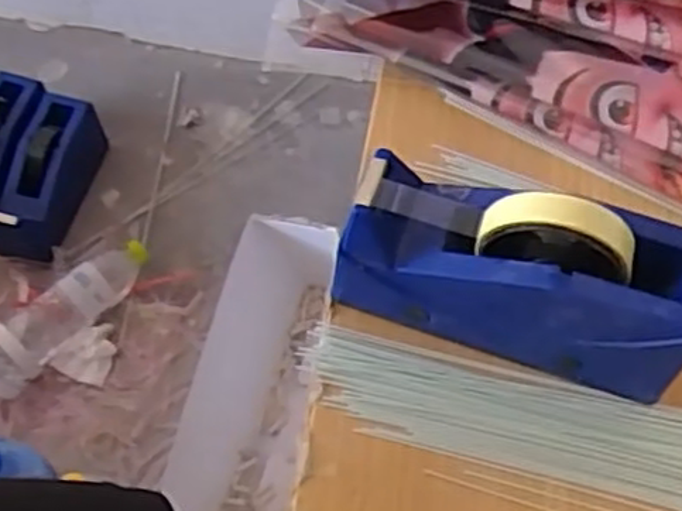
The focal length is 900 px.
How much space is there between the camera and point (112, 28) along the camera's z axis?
1.276 meters

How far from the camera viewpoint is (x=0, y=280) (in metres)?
1.109

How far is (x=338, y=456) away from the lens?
0.517 metres

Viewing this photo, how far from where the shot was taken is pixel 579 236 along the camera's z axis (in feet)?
1.522

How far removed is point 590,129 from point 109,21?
859 mm

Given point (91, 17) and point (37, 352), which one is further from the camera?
point (91, 17)

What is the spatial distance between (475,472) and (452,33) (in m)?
0.304

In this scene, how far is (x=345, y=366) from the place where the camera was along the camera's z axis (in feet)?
1.770

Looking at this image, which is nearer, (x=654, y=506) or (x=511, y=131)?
(x=654, y=506)

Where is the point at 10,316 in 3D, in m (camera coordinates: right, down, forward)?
(-0.382, 0.071, 1.045)

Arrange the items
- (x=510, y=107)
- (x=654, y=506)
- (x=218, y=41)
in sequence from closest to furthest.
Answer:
(x=654, y=506), (x=510, y=107), (x=218, y=41)

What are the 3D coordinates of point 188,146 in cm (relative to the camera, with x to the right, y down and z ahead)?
(-20.7, -14.8, 122.6)

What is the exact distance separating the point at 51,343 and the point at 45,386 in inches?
1.94

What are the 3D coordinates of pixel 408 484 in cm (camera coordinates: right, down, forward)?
(3.8, 13.0, 51.0)

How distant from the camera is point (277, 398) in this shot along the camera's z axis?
0.650m

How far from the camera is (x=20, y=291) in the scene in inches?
42.67

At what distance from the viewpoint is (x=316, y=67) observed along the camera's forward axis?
1.267 metres

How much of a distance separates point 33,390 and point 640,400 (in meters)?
0.748

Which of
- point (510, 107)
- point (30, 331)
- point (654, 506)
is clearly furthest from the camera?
point (30, 331)

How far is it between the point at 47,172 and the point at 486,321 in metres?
0.753

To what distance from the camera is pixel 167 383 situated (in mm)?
1068

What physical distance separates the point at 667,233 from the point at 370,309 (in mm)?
177

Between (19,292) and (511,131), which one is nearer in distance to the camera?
(511,131)
